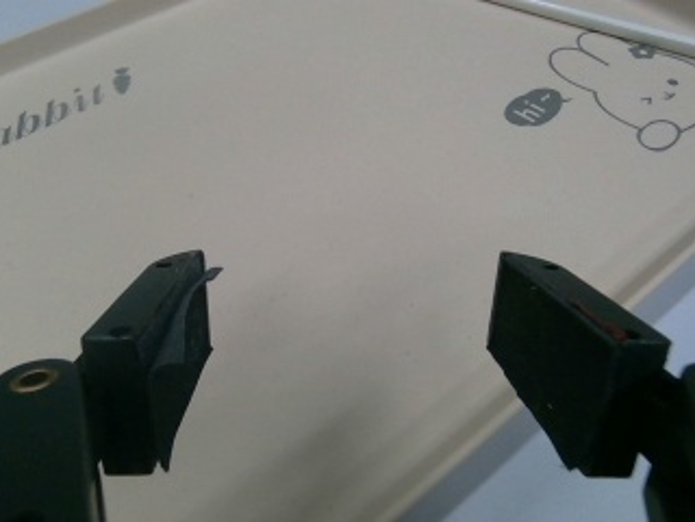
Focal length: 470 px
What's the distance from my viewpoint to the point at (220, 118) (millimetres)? Estimated at 257 millimetres.
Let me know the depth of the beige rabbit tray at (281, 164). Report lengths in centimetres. Depth: 24.0 centimetres.
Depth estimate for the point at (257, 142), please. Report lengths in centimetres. The depth is 24.8 centimetres.
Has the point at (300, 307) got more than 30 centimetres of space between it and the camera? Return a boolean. False
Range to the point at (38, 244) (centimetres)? 21.5 centimetres.
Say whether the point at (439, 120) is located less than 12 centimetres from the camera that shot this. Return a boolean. False
